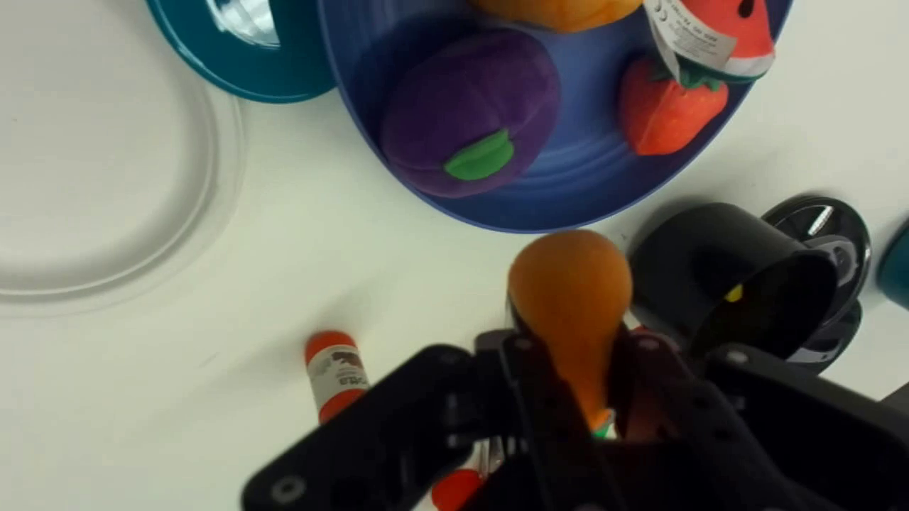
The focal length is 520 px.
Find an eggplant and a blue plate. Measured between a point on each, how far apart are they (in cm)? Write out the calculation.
Eggplant: at (472, 106), depth ~ 21.2 cm
Blue plate: at (546, 209), depth ~ 31.2 cm
Offset across the image ~ 5.8 cm
Depth offset = 31.2 - 21.2 = 10.0 cm
Total distance = sqrt(offset across the image**2 + depth offset**2) = sqrt(5.8**2 + 10.0**2) = 11.6 cm
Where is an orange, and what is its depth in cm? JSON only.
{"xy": [571, 277], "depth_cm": 14.0}
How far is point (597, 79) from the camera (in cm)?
29.9
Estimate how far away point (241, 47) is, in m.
0.218
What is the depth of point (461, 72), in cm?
21.4
